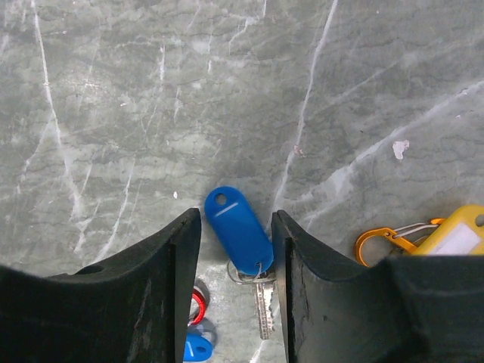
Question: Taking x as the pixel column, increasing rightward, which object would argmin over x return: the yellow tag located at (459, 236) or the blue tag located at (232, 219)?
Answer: the blue tag

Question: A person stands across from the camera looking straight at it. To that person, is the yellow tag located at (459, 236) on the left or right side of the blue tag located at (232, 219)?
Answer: left

